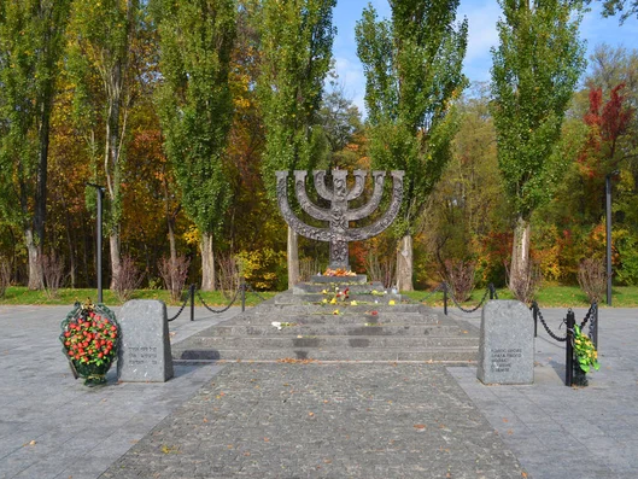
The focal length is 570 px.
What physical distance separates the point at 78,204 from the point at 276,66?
12.7 metres

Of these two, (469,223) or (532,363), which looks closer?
(532,363)

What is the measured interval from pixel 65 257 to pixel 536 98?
2538cm

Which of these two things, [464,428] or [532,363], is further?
[532,363]

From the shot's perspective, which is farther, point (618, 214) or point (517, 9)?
point (618, 214)

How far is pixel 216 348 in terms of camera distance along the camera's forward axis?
947 cm

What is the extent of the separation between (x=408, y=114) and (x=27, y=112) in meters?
14.0

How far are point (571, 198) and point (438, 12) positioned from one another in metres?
14.3

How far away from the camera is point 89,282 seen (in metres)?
31.6

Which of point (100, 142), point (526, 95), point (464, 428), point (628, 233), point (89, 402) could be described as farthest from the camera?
point (628, 233)

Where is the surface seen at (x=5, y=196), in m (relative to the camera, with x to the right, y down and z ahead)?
(-11.27, -1.56, 20.60)

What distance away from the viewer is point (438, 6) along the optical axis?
773 inches

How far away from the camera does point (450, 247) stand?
96.6ft

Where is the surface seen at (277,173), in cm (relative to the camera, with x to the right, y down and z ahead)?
(-95, -154, 1320)

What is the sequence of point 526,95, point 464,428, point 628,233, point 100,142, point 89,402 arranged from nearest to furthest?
point 464,428, point 89,402, point 526,95, point 100,142, point 628,233

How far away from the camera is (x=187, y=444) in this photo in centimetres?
512

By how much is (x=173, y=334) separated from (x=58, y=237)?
2152 centimetres

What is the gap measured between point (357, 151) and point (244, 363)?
21458 millimetres

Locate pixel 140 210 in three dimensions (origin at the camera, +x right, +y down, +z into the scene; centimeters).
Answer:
(-860, -139, 2747)

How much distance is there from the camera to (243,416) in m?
5.98

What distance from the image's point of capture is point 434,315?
34.7 ft

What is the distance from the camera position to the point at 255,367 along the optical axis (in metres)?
8.63

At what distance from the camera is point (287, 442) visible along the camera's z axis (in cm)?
516
